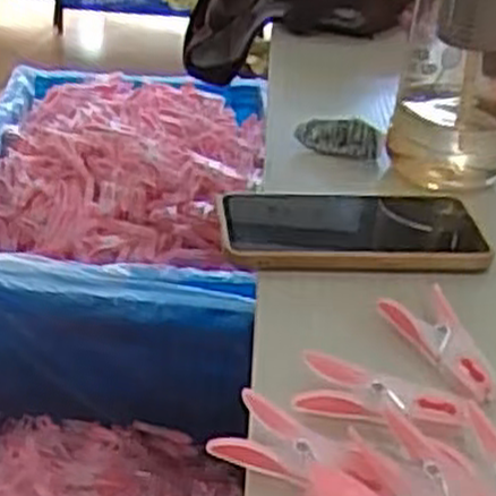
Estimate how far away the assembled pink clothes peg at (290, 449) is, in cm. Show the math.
Edges: (241, 392), (348, 456)
Real span: about 5.3 cm
Span in pixels = sqrt((348 - 241)^2 + (456 - 392)^2) = 125 px
Focal length: about 910 px
Depth = focal length * real span / span in pixels = 910 * 5.3 / 125 = 38.6 cm
